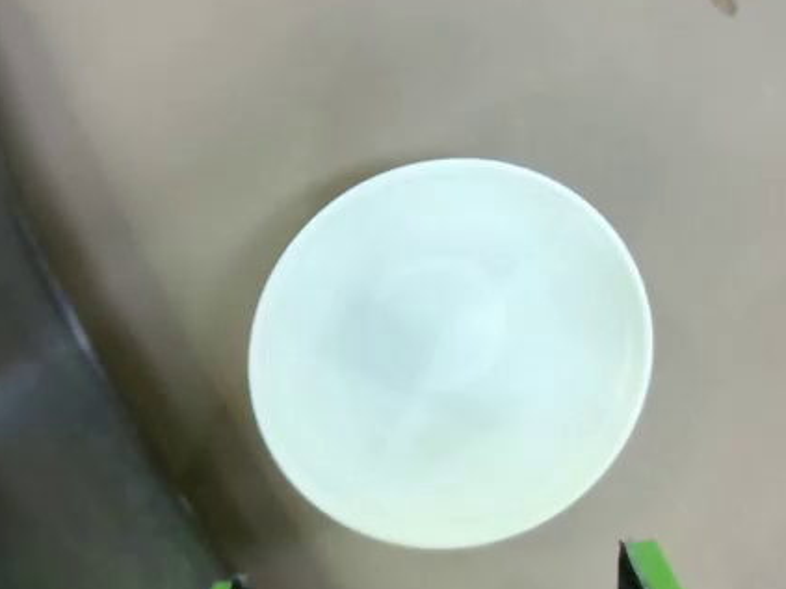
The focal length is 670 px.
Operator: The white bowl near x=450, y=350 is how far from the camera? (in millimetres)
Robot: 186 mm
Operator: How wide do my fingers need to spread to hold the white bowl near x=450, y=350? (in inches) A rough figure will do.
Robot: 4 in
